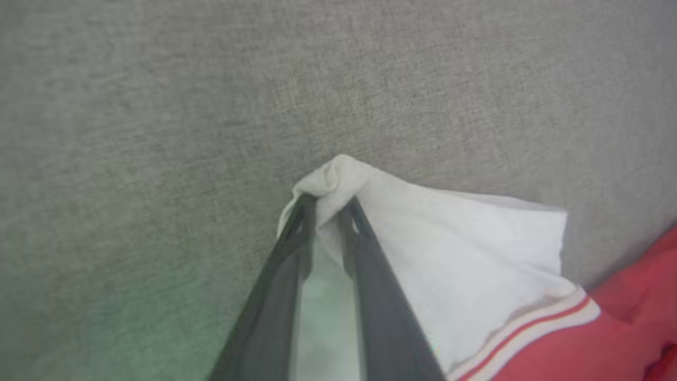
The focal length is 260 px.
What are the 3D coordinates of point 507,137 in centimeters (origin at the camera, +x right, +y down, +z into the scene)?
(7.1, -1.8, 10.7)

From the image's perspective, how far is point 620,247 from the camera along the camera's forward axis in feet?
0.477

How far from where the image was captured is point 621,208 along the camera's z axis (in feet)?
0.458

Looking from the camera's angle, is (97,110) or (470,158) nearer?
(97,110)

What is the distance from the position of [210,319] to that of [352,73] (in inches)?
3.55

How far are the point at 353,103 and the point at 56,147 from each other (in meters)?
0.083

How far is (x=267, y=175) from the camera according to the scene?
0.265 feet

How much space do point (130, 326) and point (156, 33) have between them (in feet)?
0.276

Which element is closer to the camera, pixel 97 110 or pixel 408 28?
pixel 97 110

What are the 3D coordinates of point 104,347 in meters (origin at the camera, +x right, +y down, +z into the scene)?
(-0.068, 0.049, 0.072)

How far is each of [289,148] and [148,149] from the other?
0.127 ft

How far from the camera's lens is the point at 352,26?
0.083 meters

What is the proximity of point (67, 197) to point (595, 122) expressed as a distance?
0.208m

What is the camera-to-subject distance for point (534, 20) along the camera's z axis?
0.103 m

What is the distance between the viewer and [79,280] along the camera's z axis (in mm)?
68

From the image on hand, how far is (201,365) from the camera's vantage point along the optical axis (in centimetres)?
8.2

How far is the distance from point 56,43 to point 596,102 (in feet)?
0.677

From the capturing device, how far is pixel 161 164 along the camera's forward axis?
7.3cm

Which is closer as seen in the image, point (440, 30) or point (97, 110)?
point (97, 110)

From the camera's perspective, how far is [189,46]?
0.233ft

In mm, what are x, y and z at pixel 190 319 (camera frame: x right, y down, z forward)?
(-45, 43, 79)
